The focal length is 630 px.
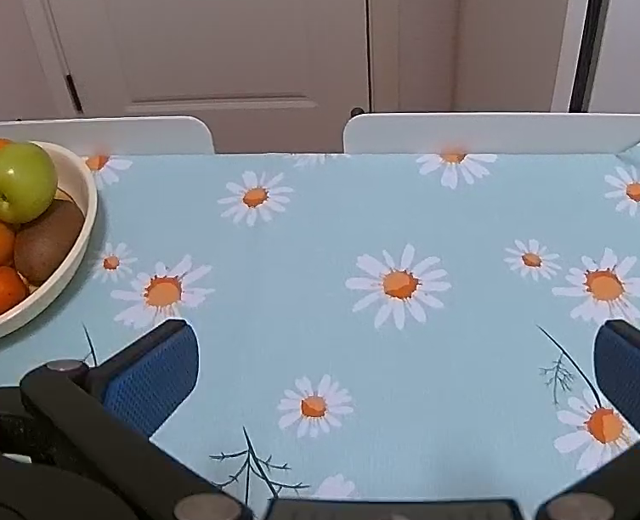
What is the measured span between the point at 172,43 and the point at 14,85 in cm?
40.3

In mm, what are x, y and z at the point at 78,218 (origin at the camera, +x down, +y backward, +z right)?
(-25, -420, -169)

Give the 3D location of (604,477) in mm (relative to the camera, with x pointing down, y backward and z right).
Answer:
(25, -63, 31)

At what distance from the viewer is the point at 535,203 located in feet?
1.44

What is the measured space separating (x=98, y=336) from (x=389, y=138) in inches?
10.11

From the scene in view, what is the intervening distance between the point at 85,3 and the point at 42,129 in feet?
3.35

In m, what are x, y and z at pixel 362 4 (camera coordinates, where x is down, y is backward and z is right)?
(-0.550, -1.292, 0.086)

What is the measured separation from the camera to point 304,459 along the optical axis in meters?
0.33

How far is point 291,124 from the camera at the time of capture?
1.56 metres

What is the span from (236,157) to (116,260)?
0.13m

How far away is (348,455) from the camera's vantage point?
330 millimetres

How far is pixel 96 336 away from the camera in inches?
15.54

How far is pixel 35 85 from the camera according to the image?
4.747 ft

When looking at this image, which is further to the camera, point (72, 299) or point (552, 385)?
point (72, 299)

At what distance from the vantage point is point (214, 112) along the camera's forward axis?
1552 millimetres

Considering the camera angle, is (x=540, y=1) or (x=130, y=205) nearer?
(x=130, y=205)

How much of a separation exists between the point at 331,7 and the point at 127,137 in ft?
3.09

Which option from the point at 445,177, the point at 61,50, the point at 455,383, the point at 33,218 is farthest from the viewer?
the point at 61,50

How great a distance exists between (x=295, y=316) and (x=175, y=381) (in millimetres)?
271

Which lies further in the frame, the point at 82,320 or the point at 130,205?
the point at 130,205

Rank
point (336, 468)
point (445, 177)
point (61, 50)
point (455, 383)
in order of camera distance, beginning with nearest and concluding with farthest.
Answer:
point (336, 468) < point (455, 383) < point (445, 177) < point (61, 50)

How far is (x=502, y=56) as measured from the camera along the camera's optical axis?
77.6 cm

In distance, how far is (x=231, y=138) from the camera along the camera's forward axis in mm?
1613
